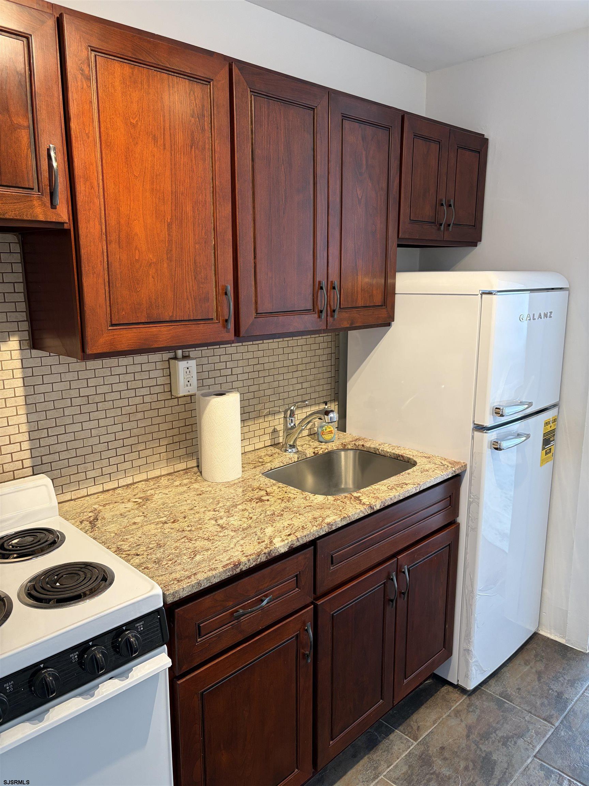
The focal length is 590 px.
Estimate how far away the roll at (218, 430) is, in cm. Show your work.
Endpoints: (217, 390), (220, 482)
True span ≈ 30.1 cm
Span in the image = √((220 − 217)² + (482 − 390)²) = 92 px
Depth = focal length × true span ÷ span in the image = 590 × 30.1 ÷ 92 = 193.0 cm
